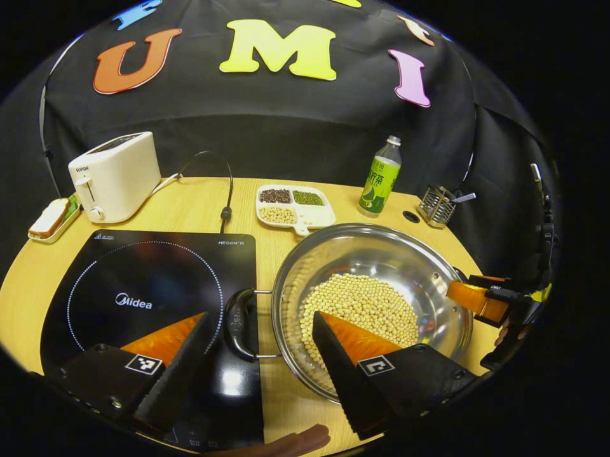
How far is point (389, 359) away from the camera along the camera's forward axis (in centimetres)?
7.4

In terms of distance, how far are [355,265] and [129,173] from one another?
0.426 metres

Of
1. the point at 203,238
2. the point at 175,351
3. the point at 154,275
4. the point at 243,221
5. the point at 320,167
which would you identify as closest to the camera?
the point at 175,351

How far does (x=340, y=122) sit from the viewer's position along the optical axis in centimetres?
52.6

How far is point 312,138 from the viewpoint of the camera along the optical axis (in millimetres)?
544

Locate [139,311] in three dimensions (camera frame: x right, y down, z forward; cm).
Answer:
(-15.2, 9.1, 12.9)

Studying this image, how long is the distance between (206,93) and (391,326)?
664 mm

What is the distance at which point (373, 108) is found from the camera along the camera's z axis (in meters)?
0.501

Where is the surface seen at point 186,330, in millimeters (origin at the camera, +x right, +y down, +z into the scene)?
(-73, 76, 99)

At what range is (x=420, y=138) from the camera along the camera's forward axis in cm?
57.5

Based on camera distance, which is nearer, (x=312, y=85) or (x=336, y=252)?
(x=336, y=252)

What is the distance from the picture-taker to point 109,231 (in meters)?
0.194

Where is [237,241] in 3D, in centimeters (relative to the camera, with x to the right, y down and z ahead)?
(-8.7, 1.9, 25.5)

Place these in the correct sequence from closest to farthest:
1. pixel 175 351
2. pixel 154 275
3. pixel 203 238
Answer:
1. pixel 175 351
2. pixel 154 275
3. pixel 203 238

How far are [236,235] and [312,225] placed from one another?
137 millimetres

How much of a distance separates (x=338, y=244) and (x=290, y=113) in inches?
17.55

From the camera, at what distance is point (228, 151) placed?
51.1cm

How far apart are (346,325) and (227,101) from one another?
583 mm

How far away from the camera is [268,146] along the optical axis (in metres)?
0.530

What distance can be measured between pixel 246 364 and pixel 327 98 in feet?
2.138

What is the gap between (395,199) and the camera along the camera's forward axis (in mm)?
563

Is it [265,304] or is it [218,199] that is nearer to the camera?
[265,304]

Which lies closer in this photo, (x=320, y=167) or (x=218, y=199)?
(x=218, y=199)
